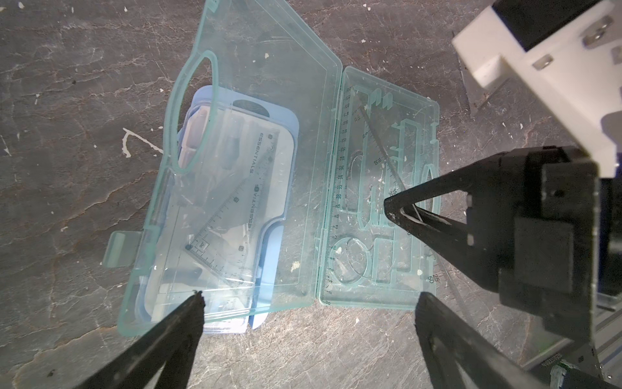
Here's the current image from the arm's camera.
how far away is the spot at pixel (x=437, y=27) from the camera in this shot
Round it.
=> 35 cm
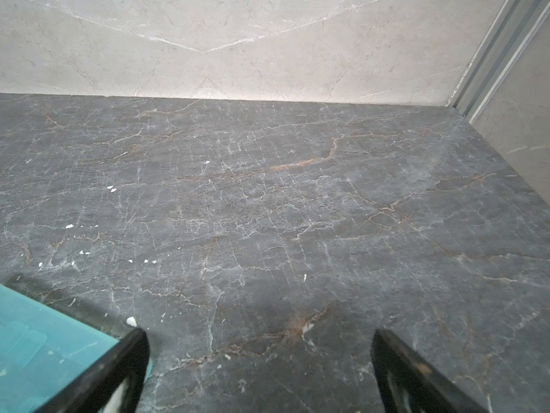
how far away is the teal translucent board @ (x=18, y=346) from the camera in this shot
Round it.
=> 15 cm
